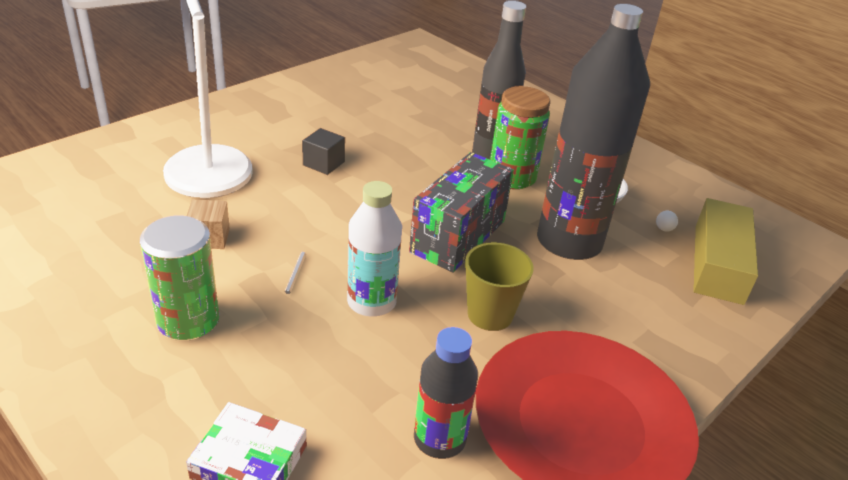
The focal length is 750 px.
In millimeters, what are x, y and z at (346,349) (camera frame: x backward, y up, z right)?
(-807, -117, -83)

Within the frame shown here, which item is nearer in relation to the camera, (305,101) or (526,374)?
(526,374)

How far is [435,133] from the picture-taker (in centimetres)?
117.9

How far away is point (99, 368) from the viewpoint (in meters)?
0.760

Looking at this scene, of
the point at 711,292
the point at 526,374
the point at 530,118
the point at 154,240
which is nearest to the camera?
the point at 154,240

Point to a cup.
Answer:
(491,298)

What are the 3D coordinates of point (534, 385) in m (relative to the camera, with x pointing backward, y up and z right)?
(-0.783, -0.151, 0.115)

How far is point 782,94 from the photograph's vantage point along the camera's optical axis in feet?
6.647

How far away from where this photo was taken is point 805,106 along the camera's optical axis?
1994mm

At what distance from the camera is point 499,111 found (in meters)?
1.021

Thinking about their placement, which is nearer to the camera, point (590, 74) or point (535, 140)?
point (590, 74)

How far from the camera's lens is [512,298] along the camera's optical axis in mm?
809

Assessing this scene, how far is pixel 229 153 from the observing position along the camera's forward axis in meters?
1.054

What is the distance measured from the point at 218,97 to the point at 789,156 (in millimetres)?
1594

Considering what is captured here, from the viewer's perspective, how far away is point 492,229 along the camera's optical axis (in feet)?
3.218

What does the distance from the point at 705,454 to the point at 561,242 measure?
93.3 cm

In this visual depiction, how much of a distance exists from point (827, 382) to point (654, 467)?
53.70 inches

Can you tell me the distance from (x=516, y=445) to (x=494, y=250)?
0.228 meters
